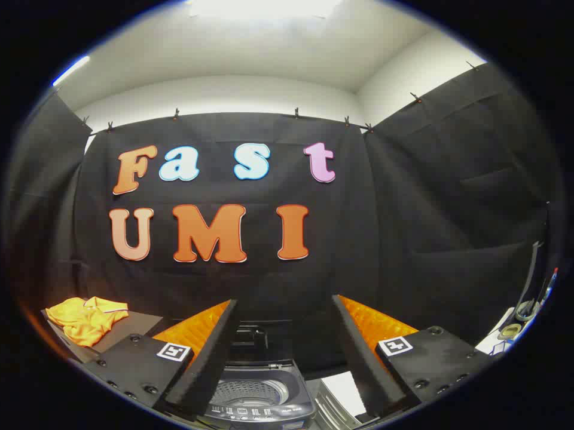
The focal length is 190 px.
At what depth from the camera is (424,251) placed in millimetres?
799

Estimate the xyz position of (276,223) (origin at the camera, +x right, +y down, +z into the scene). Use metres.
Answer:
(-0.055, 0.052, 1.013)

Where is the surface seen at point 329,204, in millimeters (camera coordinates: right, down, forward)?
(245, -70, 1102)

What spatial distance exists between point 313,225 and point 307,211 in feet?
0.31

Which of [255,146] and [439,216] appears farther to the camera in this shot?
[255,146]

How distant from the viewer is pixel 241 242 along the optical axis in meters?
0.95

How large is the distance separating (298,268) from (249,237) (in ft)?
1.07

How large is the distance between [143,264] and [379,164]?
1583mm

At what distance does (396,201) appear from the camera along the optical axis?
1.01 metres

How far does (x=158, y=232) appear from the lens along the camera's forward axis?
85.1 centimetres

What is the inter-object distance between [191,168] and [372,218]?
1123 millimetres

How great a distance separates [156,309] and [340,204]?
4.299 feet

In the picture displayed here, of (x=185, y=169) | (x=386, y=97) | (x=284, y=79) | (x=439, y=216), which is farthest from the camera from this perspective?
(x=284, y=79)

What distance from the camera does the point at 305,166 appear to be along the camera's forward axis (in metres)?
1.11

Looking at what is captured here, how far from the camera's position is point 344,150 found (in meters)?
1.18

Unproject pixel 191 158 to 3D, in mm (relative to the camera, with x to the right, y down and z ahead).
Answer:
(-542, -373, 960)

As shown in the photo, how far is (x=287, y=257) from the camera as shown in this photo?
99.6 cm

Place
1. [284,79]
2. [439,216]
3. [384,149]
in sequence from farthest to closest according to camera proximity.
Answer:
1. [284,79]
2. [384,149]
3. [439,216]

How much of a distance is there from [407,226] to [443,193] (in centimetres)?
31.0

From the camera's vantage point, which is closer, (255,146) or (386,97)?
(255,146)

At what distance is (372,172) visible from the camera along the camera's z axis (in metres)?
1.18

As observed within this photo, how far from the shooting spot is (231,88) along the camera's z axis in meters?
1.36

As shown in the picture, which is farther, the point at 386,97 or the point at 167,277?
the point at 386,97
